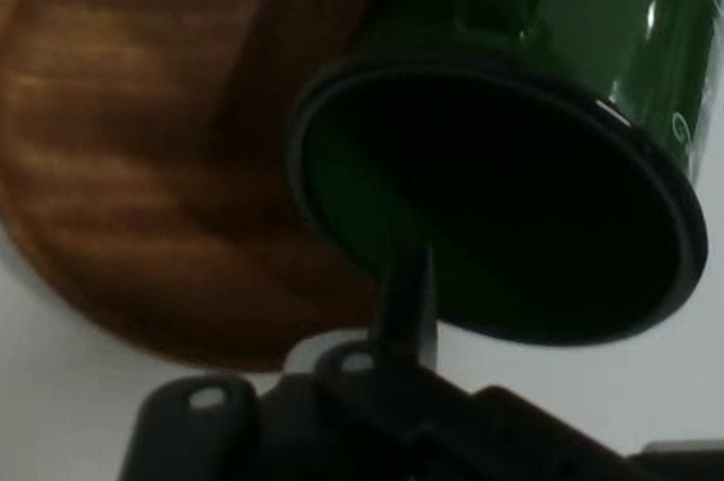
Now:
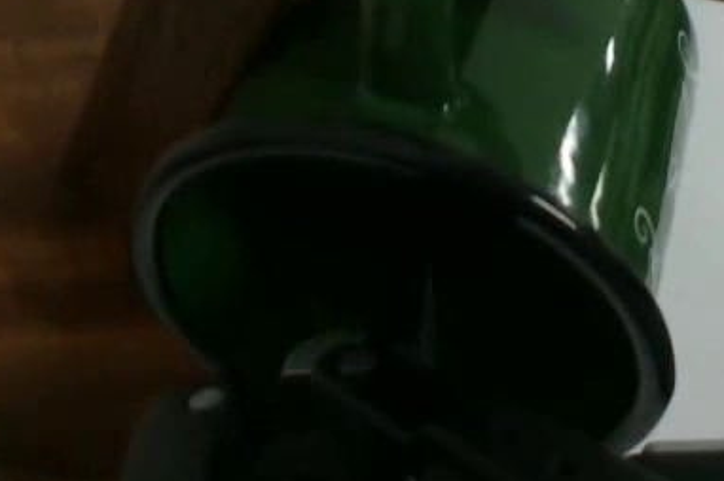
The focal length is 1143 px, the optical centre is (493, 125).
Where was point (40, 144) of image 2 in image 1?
[197, 97]
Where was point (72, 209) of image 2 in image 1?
[224, 148]
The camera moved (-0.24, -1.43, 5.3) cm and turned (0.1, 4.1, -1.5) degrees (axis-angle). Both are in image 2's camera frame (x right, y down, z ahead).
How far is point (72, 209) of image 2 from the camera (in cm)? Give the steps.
In image 1: (224, 148)
Lens distortion: small
With the camera's turn undone = (224, 148) rotated by (-0.1, -4.1, 1.5) degrees = (135, 142)
Shift in y = 142 - 209 = -67 px
Pixels from centre = 142 - 125 = 17 px
Depth = (focal length * move down - pixels from centre * move ahead) / shift = (1143 * (-1.43) - 17 * 5.3) / (-67) = (-1634.49 - 90.1) / (-67) = -1724.59 / (-67) = 25.7 cm
